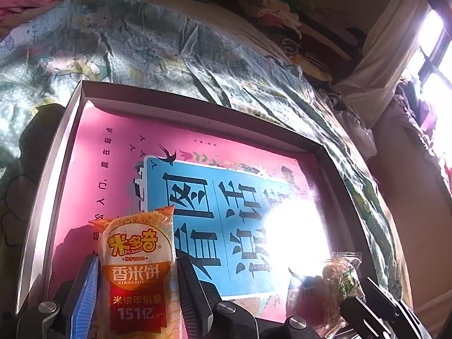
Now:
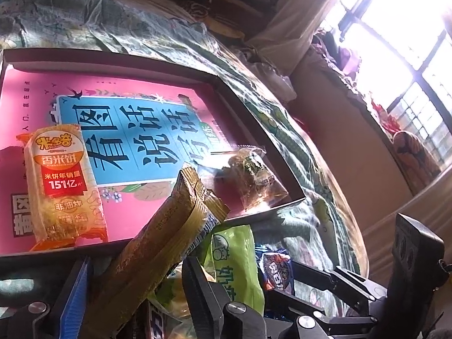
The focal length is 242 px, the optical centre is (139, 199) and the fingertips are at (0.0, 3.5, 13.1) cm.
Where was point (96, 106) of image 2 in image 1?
[191, 178]
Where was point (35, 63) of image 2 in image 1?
[121, 103]
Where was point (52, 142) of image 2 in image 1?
[130, 244]
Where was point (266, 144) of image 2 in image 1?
[361, 246]
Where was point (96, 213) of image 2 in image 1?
out of view
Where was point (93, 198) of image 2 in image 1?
out of view
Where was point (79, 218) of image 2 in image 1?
out of view
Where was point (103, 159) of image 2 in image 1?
[192, 262]
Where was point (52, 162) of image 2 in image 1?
[127, 277]
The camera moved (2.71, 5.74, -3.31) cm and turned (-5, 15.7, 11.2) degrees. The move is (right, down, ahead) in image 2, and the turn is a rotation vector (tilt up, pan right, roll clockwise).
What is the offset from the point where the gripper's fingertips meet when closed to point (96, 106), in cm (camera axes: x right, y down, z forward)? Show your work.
In image 1: (191, 178)
Lens distortion: too large to triangulate
Depth ≈ 22.8 cm
Right of the camera ≈ -4.4 cm
Down from the camera ≈ -9.4 cm
From the fingertips = (right, down, depth) - fingertips = (-4.4, -9.4, 22.8) - (0.0, 3.5, 13.1) = (-4.4, -12.9, 9.7) cm
Is that point where the fingertips would close? no
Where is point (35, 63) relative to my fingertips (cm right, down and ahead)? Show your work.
In image 1: (121, 103)
Lens distortion: too large to triangulate
Depth ≈ 22.1 cm
Right of the camera ≈ -11.7 cm
Down from the camera ≈ -15.3 cm
From the fingertips = (right, down, depth) - fingertips = (-11.7, -15.3, 22.1) - (0.0, 3.5, 13.1) = (-11.7, -18.8, 9.0) cm
Is that point where the fingertips would close? no
